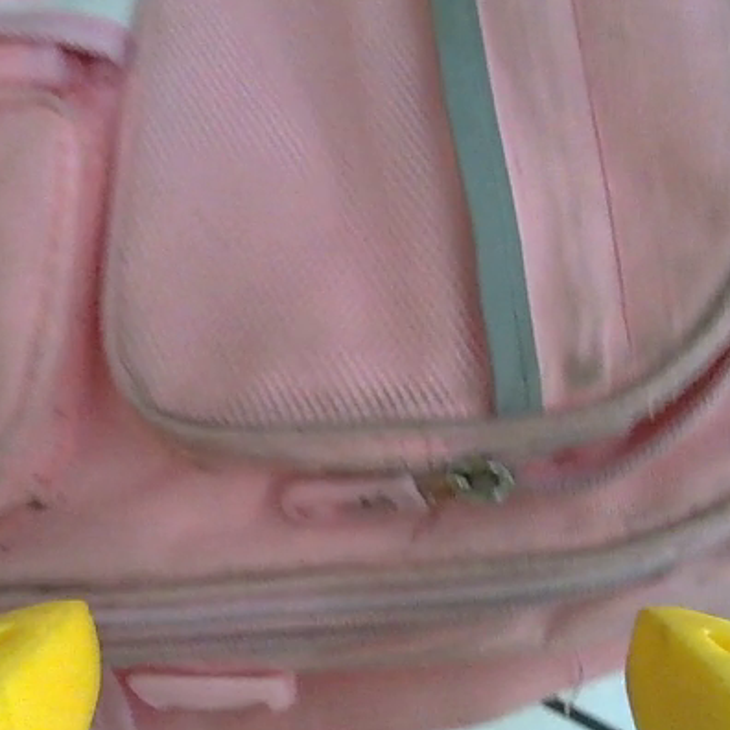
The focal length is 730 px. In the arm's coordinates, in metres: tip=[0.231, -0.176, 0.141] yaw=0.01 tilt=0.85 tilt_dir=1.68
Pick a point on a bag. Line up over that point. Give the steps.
Bag: pixel (373, 310)
Where the gripper would land: (394, 655)
Offset right in the picture ≈ 0.000 m
Offset up in the picture ≈ 0.064 m
Picture right, in the arm's axes = (cos(yaw), sin(yaw)) = (cos(0.01), sin(0.01)) = (1.000, 0.010)
Picture up, in the arm's axes = (-sin(yaw), cos(yaw)) = (-0.010, 1.000)
Move = offset right × picture right + offset up × picture up = 0.000 × (1.000, 0.010) + 0.064 × (-0.010, 1.000) = (-0.001, 0.064) m
New position = tip + move = (0.231, -0.176) + (-0.001, 0.064) = (0.230, -0.112) m
Distance to move = √((-0.001)² + 0.064²) = 0.064 m
Already lined up (within 0.02 m)? 0.064 ≥ 0.02, so no
